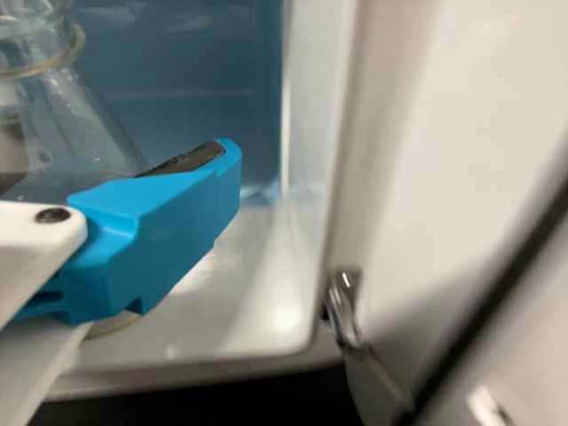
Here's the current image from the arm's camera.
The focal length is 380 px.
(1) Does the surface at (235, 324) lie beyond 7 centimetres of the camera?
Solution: Yes.
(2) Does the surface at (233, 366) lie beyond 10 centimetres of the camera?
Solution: Yes.
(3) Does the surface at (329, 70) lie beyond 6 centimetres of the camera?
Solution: Yes.
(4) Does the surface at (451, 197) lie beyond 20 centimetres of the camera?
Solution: No.
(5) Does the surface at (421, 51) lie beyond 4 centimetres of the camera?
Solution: Yes.
